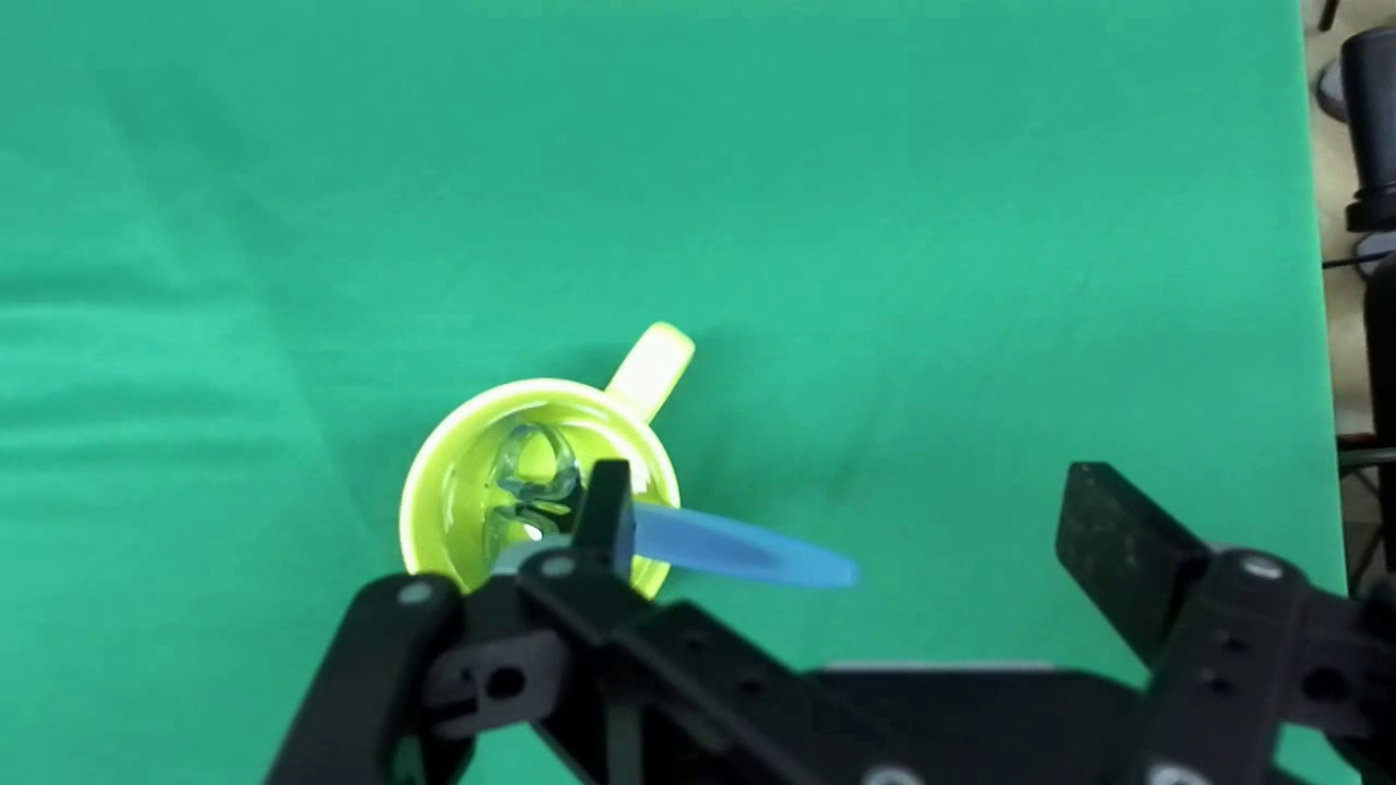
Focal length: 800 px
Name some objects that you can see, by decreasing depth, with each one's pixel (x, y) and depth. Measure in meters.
- blue scissors: [539, 512]; 0.298 m
- yellow-green mug: [448, 493]; 0.271 m

